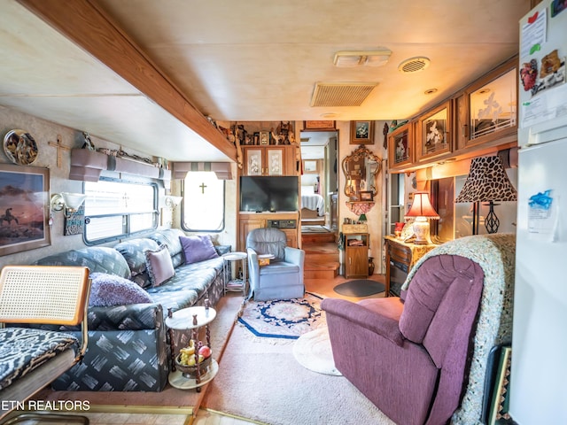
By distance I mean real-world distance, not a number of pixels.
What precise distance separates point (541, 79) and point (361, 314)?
1.43 meters

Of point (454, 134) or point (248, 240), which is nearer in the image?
point (454, 134)

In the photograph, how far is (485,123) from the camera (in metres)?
1.85

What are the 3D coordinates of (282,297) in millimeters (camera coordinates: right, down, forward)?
(-18, 1188, 3723)

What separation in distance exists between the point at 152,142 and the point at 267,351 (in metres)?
2.44

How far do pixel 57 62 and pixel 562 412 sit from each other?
240 centimetres

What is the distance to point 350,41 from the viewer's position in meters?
1.44

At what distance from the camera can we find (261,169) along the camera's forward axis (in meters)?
4.63

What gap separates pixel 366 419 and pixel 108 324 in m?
1.78

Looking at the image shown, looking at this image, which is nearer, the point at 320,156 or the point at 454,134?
the point at 454,134

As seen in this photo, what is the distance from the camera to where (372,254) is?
507 centimetres

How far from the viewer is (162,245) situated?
3418mm

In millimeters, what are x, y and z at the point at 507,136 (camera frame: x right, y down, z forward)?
(1379, -467, 1651)

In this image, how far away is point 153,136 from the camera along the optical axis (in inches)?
104

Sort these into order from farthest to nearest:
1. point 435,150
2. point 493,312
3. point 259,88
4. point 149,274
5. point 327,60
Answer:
point 149,274 → point 435,150 → point 259,88 → point 327,60 → point 493,312

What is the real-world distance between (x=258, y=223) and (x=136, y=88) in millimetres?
3312

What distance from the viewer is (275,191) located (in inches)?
183

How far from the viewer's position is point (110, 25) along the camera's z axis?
1.20 meters

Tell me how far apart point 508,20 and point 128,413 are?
3.04m

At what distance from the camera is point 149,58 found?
1.54 metres

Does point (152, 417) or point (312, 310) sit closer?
point (152, 417)

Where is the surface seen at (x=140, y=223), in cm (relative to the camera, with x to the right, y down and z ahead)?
(-196, 15, 367)

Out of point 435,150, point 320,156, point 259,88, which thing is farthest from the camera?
point 320,156
